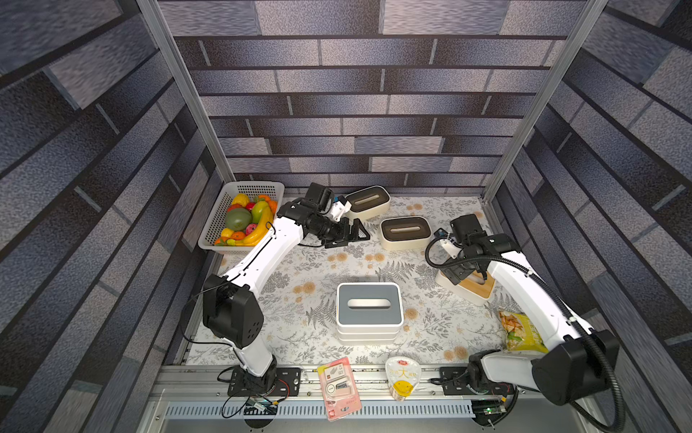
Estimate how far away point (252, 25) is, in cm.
75.8
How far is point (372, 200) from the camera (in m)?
1.151
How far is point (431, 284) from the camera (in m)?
0.948
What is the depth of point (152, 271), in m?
0.737
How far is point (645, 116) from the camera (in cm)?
59.3
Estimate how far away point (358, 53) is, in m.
0.822
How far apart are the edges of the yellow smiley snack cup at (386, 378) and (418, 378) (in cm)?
8.3
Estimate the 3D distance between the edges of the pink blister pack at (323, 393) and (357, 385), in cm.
9.7
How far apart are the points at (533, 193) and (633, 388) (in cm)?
60.9
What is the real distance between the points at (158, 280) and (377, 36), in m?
0.970
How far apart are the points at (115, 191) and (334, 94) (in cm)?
69.1
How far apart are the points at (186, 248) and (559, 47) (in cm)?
135.5
